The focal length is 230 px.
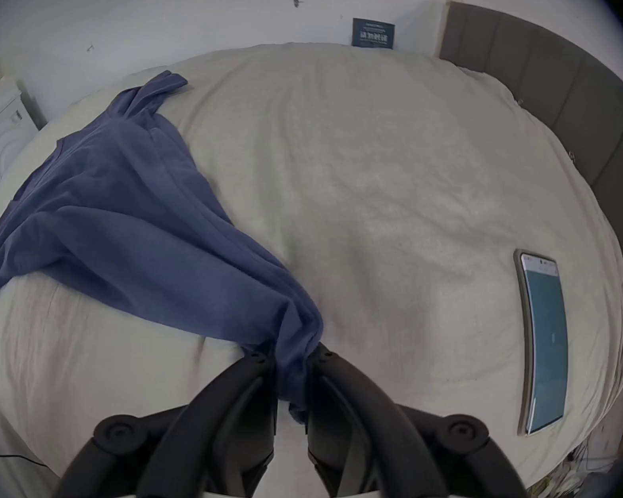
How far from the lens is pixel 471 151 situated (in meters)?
0.221

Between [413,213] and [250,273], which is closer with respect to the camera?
[250,273]

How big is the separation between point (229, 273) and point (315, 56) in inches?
21.62

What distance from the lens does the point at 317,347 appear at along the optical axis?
0.336ft

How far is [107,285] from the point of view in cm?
12.7

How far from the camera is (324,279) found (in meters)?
0.139

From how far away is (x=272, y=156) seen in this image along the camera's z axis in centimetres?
19.4

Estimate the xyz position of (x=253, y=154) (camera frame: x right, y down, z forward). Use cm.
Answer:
(-5.4, -9.0, 19.6)

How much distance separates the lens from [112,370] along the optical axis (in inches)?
3.82

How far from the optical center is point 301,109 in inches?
9.56

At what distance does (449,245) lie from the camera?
0.158m

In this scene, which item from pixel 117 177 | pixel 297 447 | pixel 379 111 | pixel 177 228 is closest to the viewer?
pixel 297 447

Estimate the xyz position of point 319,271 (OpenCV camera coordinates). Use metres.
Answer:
(0.005, 0.014, 0.142)

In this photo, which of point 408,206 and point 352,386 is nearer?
point 352,386

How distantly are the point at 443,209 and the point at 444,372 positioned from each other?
0.130 m

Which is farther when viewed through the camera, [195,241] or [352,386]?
[195,241]

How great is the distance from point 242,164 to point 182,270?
111 millimetres

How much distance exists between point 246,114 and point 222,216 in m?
0.162

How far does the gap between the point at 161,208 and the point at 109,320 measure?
0.101 m

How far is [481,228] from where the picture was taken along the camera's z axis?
16.7 cm

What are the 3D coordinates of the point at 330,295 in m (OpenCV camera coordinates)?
(0.012, 0.028, 0.135)

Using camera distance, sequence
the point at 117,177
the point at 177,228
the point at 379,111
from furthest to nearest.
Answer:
the point at 379,111 > the point at 117,177 > the point at 177,228
